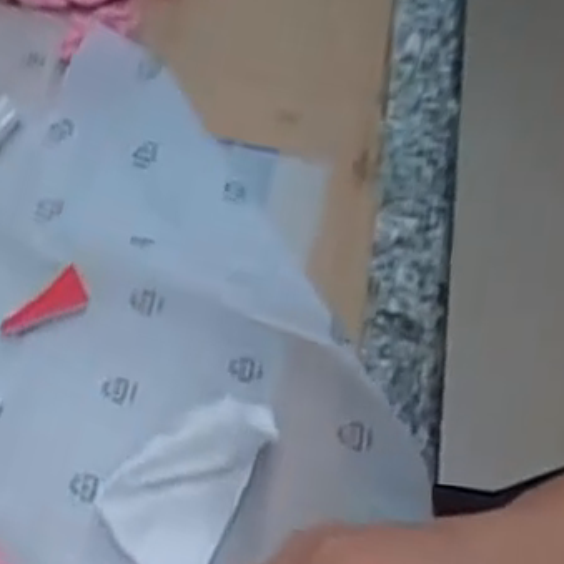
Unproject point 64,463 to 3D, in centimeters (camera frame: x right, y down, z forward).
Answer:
(-7.2, 6.0, 36.7)

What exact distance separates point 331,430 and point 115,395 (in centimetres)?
7.5

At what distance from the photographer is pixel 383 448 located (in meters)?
0.387

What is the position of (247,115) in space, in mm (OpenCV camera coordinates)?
(-16, -76, 506)

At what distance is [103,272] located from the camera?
402 millimetres

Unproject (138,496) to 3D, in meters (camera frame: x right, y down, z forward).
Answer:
(-0.045, 0.067, 0.350)

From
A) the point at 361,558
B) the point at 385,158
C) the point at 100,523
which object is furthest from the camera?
the point at 385,158

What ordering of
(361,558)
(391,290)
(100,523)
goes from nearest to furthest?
1. (361,558)
2. (100,523)
3. (391,290)

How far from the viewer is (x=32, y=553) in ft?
1.141

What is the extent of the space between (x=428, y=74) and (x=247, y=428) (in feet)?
0.753

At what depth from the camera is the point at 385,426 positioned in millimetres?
385

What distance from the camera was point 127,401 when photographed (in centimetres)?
38.5

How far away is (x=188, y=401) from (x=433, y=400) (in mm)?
89

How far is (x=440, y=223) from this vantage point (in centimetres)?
45.9

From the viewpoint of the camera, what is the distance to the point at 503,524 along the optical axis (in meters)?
0.303

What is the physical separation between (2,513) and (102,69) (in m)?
0.187

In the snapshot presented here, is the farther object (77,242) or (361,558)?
(77,242)

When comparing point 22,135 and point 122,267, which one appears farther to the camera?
point 22,135

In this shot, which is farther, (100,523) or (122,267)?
(122,267)

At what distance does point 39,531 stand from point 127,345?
7.3cm

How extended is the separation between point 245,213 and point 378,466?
0.343 ft

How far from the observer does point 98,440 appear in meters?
0.374

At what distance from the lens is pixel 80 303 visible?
1.314 ft
